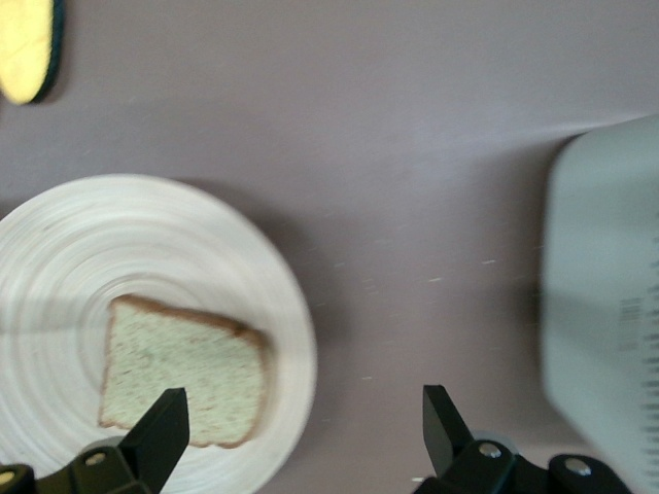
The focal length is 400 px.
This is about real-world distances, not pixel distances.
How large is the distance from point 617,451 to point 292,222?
0.269 metres

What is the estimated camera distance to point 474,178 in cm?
32.9

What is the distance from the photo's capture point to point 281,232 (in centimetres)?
34.3

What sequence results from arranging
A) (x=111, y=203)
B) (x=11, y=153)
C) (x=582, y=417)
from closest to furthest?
1. (x=582, y=417)
2. (x=111, y=203)
3. (x=11, y=153)

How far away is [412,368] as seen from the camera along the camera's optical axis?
357 mm

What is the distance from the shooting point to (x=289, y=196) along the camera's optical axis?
0.337 m

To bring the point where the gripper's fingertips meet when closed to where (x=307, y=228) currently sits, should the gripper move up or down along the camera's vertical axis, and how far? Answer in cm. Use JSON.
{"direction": "up", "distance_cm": 7.6}

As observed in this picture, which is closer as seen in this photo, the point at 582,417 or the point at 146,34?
the point at 582,417

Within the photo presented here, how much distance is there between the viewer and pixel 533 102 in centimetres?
31.9

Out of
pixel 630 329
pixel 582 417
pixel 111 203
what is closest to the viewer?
pixel 630 329

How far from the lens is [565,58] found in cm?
31.3

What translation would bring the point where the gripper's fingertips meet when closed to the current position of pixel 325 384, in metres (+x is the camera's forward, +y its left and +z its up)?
(0.199, -0.005, -0.064)

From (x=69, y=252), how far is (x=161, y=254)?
77mm

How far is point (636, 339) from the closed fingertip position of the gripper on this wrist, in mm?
180

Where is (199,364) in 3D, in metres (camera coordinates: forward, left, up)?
(0.334, 0.112, -0.098)

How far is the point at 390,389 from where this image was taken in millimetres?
361

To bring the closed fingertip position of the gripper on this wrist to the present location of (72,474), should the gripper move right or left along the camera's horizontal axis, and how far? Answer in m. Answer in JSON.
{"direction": "left", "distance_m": 0.054}

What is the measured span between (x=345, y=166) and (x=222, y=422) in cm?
24.0

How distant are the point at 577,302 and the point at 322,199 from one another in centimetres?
20.3

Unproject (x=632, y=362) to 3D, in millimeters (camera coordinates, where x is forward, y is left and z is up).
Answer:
(214, -163, -62)

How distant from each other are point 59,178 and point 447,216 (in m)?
0.334

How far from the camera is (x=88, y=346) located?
34.6cm

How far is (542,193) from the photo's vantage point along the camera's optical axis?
0.329 metres

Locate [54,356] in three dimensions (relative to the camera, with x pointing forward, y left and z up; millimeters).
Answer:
(345, 243, -95)

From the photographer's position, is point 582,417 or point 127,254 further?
point 127,254

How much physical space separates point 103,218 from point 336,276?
194 millimetres

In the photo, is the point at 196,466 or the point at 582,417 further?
the point at 196,466
